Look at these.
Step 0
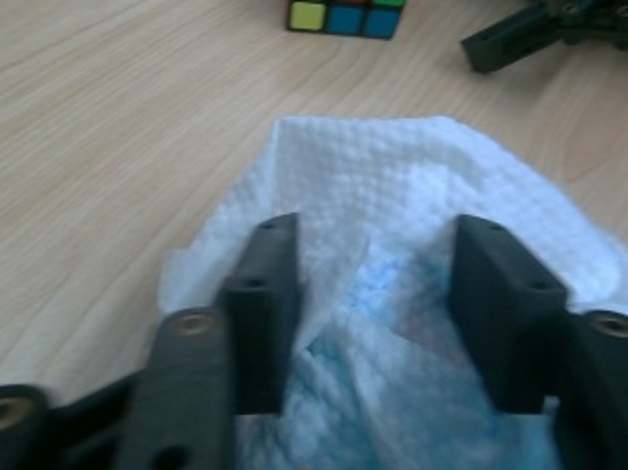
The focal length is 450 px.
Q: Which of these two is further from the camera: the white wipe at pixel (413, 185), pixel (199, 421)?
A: The white wipe at pixel (413, 185)
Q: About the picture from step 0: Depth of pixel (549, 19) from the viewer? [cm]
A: 19.5 centimeters
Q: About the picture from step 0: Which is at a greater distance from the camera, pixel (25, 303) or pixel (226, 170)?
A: Pixel (226, 170)
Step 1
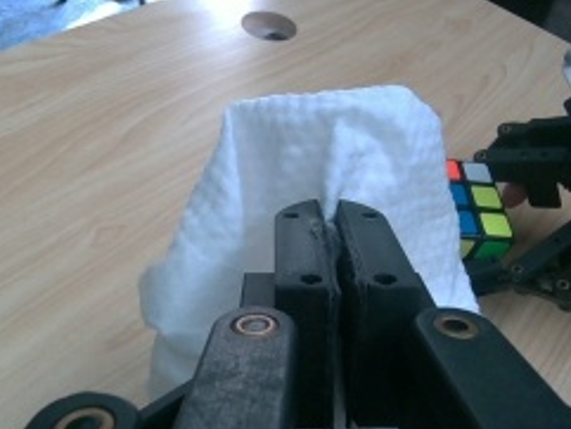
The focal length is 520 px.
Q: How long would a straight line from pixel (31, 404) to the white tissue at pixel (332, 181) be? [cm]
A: 18.8 centimeters
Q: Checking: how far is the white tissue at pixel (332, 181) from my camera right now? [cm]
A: 11.4 centimeters
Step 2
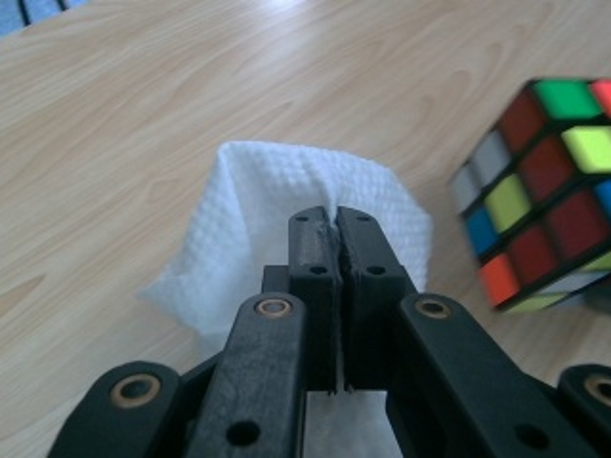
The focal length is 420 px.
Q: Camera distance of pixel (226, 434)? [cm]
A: 4.8 centimeters
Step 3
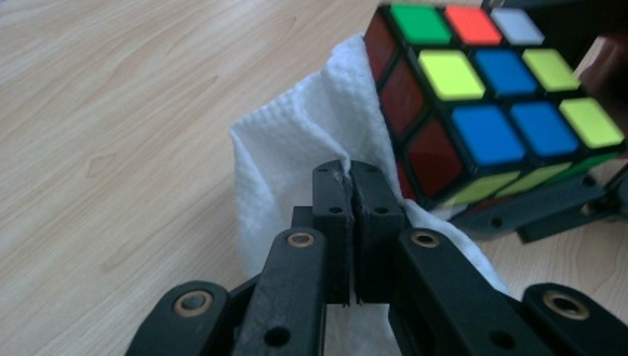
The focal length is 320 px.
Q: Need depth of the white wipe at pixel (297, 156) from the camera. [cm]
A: 11.4 centimeters
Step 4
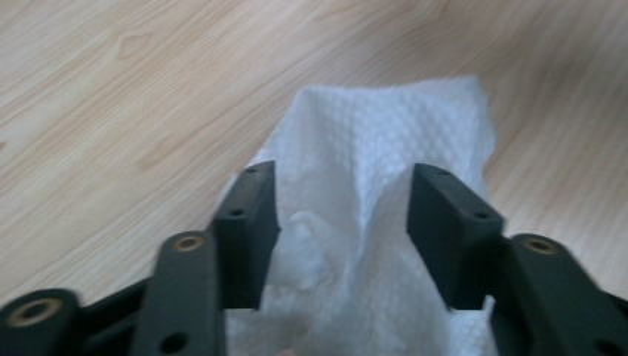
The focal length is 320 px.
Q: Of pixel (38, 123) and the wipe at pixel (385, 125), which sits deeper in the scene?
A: Pixel (38, 123)
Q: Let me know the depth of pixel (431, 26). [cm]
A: 17.5 centimeters
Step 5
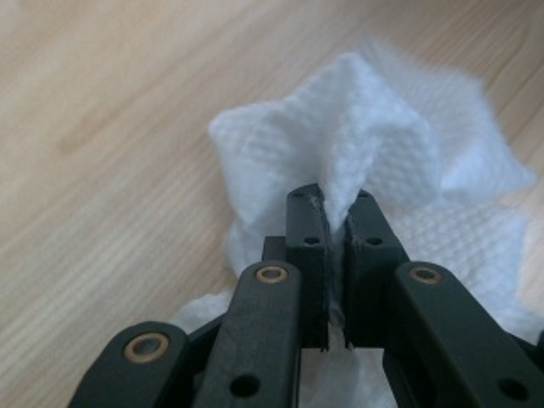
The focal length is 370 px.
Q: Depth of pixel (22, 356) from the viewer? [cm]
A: 11.3 centimeters
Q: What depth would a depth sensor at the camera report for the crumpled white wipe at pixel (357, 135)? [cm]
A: 9.2 centimeters
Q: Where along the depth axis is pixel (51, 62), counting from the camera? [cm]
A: 13.7 centimeters
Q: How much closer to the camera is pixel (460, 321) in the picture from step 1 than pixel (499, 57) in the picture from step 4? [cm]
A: 9.9 centimeters
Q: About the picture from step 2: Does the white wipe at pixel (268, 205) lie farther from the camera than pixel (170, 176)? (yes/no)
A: No
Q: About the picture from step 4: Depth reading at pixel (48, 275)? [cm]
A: 12.6 centimeters
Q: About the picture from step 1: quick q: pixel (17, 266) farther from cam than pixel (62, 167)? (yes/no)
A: No
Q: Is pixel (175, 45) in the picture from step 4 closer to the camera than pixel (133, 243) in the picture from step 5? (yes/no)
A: No
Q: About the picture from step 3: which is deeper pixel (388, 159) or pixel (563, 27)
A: Pixel (563, 27)
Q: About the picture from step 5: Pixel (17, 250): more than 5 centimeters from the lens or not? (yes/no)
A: Yes
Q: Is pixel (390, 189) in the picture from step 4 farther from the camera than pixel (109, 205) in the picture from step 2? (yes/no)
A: No
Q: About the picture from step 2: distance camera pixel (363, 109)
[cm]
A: 27.4 centimeters
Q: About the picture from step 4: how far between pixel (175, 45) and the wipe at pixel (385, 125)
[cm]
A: 12.0 centimeters
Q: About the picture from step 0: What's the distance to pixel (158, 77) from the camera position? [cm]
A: 19.9 centimeters
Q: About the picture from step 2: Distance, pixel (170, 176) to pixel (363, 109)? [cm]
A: 13.1 centimeters
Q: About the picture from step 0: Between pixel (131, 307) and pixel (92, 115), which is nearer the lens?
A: Pixel (131, 307)
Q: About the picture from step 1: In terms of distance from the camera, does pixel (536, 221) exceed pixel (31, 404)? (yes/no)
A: Yes
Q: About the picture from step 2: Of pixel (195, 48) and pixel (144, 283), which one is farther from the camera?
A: Pixel (195, 48)
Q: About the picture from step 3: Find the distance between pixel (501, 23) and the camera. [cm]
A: 9.7 centimeters
